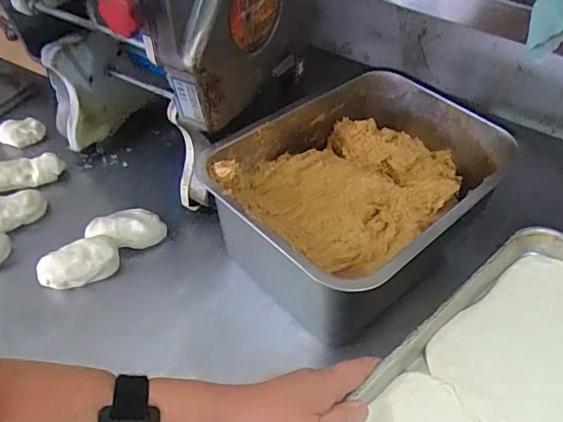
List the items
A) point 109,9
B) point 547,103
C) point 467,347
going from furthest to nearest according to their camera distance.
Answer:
point 547,103 → point 109,9 → point 467,347

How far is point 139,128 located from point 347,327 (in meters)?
0.469

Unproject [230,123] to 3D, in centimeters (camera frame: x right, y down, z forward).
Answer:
(-6.0, -10.3, 60.1)

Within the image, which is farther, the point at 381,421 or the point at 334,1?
the point at 334,1

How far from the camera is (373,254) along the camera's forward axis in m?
0.571

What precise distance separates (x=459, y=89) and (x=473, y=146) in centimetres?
40.3

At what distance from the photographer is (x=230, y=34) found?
56.2 cm

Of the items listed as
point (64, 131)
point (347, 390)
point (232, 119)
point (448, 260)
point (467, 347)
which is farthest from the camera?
point (64, 131)

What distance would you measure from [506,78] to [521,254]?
1.900 ft

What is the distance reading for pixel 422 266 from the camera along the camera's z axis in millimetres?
636

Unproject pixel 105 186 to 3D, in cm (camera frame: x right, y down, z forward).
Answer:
(-27.1, -3.7, 79.9)

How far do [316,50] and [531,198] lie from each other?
20.66 inches

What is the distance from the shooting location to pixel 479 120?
64.4 cm

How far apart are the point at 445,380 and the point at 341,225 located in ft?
0.789

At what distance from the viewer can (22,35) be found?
65.3cm

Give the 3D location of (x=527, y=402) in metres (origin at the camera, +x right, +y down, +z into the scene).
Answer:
(0.197, 0.153, 0.392)

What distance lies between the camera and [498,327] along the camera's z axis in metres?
0.437

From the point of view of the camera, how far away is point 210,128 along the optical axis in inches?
23.19

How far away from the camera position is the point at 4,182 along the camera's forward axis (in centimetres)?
72.4

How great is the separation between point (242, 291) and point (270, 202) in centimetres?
11.7

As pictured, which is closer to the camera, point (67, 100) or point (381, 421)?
point (381, 421)

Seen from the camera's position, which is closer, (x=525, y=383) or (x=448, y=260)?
(x=525, y=383)

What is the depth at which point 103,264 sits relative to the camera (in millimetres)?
624
